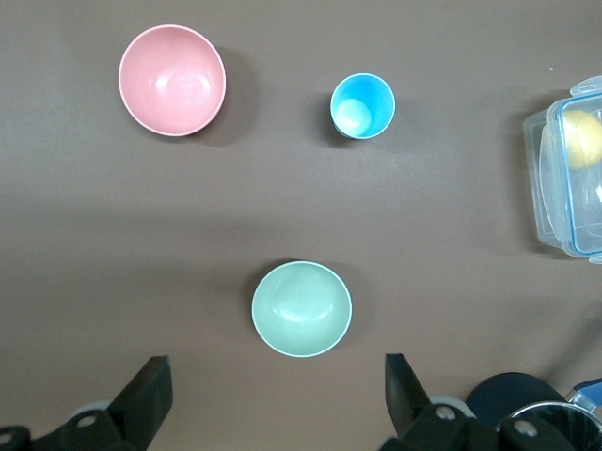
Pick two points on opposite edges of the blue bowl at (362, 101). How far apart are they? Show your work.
True size ≈ 8.8 cm
Edges: (362, 73), (362, 138)
Size in pixels = 138 - 73 = 65 px
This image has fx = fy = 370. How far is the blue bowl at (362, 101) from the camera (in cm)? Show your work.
Distance = focal length × true size / size in pixels = 370 × 8.8 / 65 = 50.1 cm
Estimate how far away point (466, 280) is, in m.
0.540
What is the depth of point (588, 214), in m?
0.504
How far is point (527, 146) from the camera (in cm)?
51.7
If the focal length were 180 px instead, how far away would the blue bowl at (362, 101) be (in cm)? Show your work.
Distance = focal length × true size / size in pixels = 180 × 8.8 / 65 = 24.4 cm
